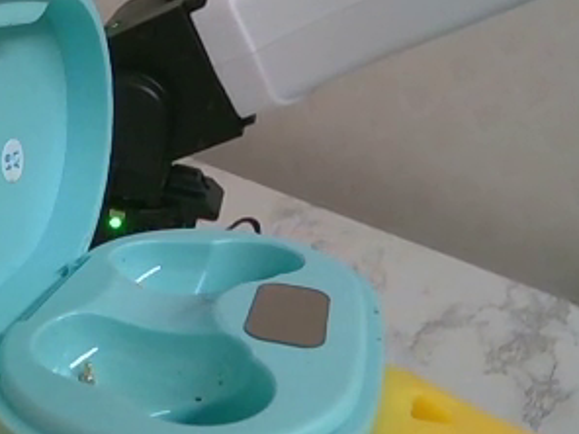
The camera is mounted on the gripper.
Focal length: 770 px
The depth of point column 8, row 81 is 9.4 centimetres.
Given point column 437, row 34 and the teal charging case at pixel column 200, row 380, the farther one from the lens is point column 437, row 34.
Point column 527, row 159 appears at a camera distance of 76.4 centimetres.
Going straight from point column 390, row 180 to the teal charging case at pixel column 200, row 380 covers 75.9 centimetres.
Between point column 392, row 286 and point column 390, row 180, the greater distance from the camera belongs to point column 390, row 180.
